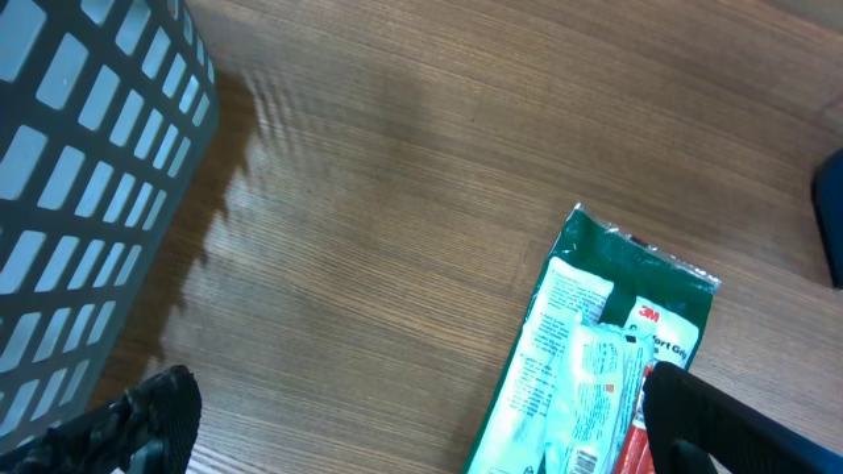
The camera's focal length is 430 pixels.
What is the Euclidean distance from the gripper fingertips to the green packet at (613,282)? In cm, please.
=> 27.0 centimeters
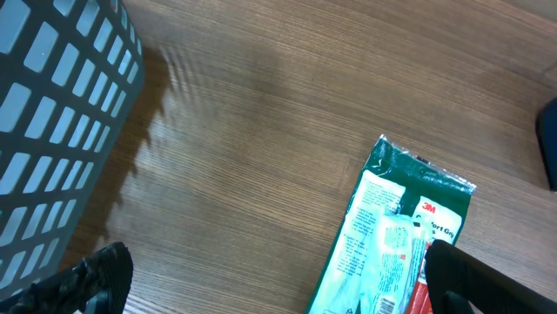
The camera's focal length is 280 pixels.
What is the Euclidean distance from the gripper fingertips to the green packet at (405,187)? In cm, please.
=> 27.1 centimeters
